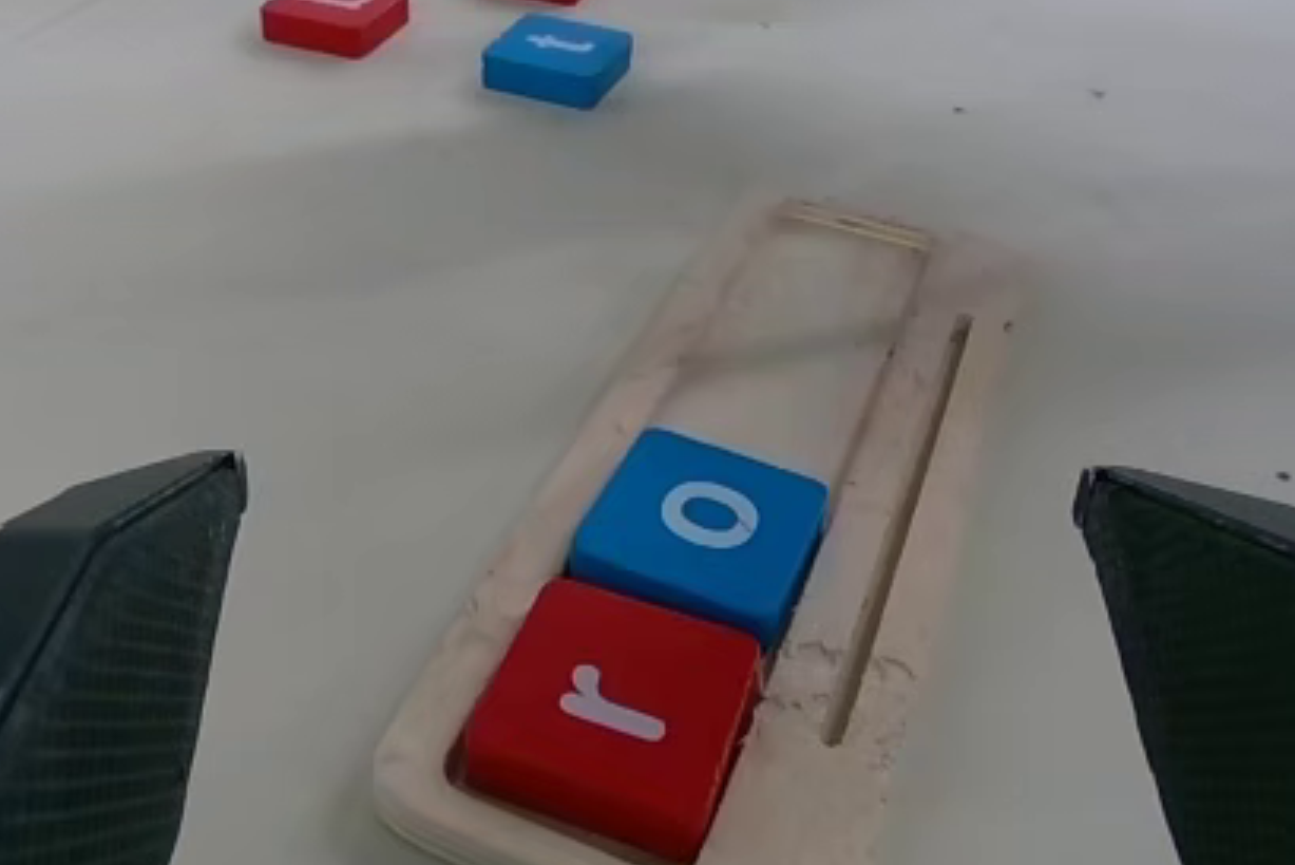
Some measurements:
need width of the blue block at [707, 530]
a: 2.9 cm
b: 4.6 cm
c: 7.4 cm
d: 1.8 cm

a

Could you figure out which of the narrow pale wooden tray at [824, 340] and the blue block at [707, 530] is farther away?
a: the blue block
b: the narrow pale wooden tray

b

